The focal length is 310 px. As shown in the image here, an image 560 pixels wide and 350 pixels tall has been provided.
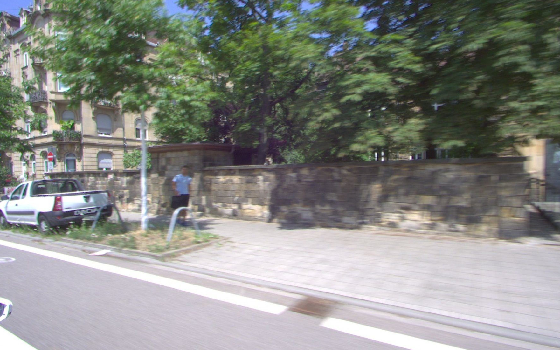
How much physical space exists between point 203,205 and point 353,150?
20.3 feet

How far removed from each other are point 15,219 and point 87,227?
137 inches

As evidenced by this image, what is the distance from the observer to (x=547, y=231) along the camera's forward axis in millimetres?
7315

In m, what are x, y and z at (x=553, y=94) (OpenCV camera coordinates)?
(5.15, -1.46, 5.77)

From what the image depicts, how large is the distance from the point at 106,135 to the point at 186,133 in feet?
74.2

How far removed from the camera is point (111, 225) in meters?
8.97

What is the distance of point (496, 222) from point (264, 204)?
6.04m

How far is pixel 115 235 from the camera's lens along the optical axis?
25.6 feet

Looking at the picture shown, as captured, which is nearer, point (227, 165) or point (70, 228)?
point (70, 228)

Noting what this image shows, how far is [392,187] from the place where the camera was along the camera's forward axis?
25.1ft

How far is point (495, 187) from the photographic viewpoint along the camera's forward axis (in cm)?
652

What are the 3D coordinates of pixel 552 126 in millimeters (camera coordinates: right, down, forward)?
(4970, -839, 5568)

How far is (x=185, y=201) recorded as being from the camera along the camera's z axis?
954cm

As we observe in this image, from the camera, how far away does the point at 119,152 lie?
3346 cm

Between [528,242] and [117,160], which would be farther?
[117,160]

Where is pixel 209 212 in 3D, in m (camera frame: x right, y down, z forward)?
(-2.51, 1.28, 11.16)

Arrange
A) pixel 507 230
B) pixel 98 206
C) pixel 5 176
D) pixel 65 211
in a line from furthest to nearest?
pixel 5 176, pixel 98 206, pixel 65 211, pixel 507 230

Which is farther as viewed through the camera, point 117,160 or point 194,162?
point 117,160

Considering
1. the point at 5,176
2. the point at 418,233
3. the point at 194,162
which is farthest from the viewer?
the point at 5,176

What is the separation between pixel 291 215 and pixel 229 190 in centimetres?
252

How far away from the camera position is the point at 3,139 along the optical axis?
1292 centimetres

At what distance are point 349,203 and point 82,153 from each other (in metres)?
30.6

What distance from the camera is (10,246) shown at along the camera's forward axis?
772cm
